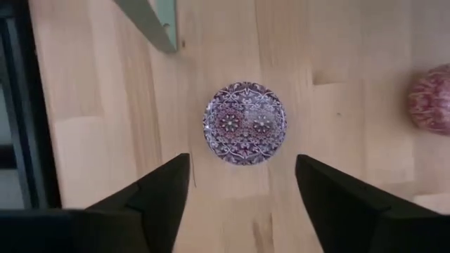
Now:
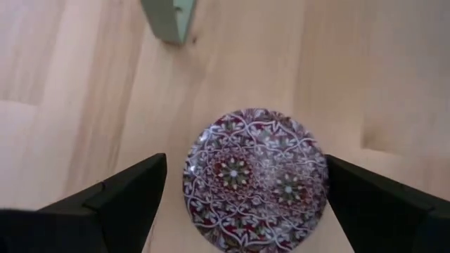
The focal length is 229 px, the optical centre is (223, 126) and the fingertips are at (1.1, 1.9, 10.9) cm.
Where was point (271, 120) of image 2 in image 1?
[244, 88]
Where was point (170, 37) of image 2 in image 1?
[167, 48]
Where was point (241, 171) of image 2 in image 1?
[233, 120]
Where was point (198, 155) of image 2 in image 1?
[208, 118]
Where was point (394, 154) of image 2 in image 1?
[338, 83]
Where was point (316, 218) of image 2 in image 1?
[281, 136]
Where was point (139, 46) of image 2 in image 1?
[149, 60]
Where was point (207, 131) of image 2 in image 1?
[209, 104]
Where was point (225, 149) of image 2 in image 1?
[222, 111]
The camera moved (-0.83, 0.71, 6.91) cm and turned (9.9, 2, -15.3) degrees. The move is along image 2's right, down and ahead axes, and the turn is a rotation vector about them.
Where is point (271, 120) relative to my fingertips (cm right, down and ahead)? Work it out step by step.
In image 1: (244, 88)
Lens distortion: small
Corrected for the turn = (244, 88) rotated by (-9.9, -2, 15.3) degrees = (240, 133)
Parallax in x = 240 − 271 = -31 px
Pixels from centre = 240 − 223 = 17 px
Depth = (focal length × move right − pixels from centre × move ahead) ÷ parallax = (229 × (-0.83) − 17 × 6.91) ÷ (-31) = (-190.07 − 117.47) ÷ (-31) = -307.54 ÷ (-31) = 9.9 cm
Right of the camera = (x − centre x) × depth ÷ focal length = (271 − 223) × 9.9 ÷ 229 = 2.1 cm
Down from the camera = (y − centre y) × depth ÷ focal length = (120 − 126) × 9.9 ÷ 229 = -0.3 cm
Offset = (right, down, depth) − fingertips = (2.1, -0.3, 9.9) − (1.1, 1.9, 10.9) = (1.0, -2.2, -1.0) cm
Would closing now pinch that exact spot? no
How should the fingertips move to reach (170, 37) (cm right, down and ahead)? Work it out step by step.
In image 1: (167, 48)
Lens distortion: small
Corrected for the turn = (167, 48) rotated by (-9.9, -2, 15.3) degrees = (178, 77)
Parallax in y = 77 − 37 = 40 px
Pixels from centre = 77 − 126 = -49 px
Depth = (focal length × move down − pixels from centre × move ahead) ÷ parallax = (229 × 0.71 − (-49) × 6.91) ÷ 40 = (162.59 − (-338.59)) ÷ 40 = 501.18 ÷ 40 = 12.5 cm
Right of the camera = (x − centre x) × depth ÷ focal length = (170 − 223) × 12.5 ÷ 229 = -2.9 cm
Down from the camera = (y − centre y) × depth ÷ focal length = (37 − 126) × 12.5 ÷ 229 = -4.9 cm
Offset = (right, down, depth) − fingertips = (-2.9, -4.9, 12.5) − (1.1, 1.9, 10.9) = (-4.0, -6.8, 1.6) cm
Would closing now pinch that exact spot? no
